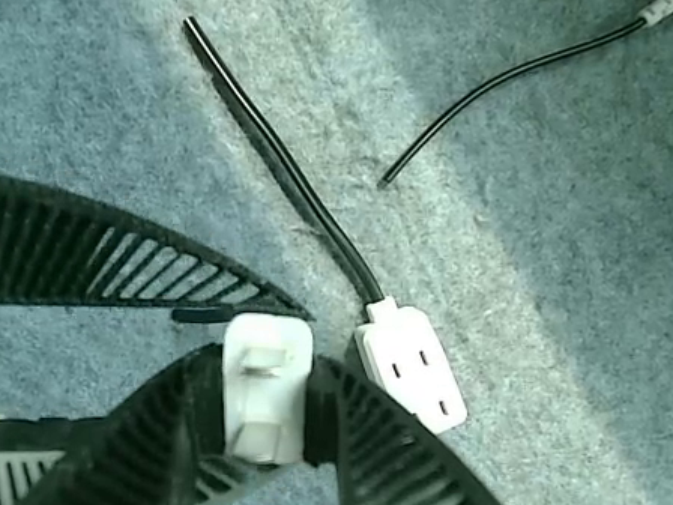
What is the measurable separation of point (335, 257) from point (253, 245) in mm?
33

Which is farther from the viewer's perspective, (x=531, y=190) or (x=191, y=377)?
(x=531, y=190)

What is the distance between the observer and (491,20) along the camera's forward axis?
0.892 ft

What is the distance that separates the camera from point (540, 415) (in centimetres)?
29.9

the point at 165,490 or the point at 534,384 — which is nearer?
the point at 165,490

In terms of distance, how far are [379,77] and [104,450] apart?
0.681ft

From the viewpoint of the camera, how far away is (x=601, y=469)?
0.31m

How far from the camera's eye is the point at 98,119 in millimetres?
243

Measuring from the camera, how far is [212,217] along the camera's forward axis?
0.26 metres

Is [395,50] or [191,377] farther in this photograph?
[395,50]

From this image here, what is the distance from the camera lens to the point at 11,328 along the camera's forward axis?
24.7cm

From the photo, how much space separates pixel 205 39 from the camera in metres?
0.25

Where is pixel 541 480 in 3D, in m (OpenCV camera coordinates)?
(0.089, 0.099, 0.303)

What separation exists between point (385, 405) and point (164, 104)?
0.580ft

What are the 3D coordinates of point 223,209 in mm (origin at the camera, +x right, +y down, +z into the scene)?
(-43, -16, 256)

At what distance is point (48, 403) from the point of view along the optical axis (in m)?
0.25

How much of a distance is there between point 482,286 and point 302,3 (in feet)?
0.44

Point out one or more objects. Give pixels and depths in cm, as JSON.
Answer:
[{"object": "white two-prong plug", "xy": [263, 400], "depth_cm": 11.0}, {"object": "white outlet socket", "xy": [413, 368], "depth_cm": 26.2}]
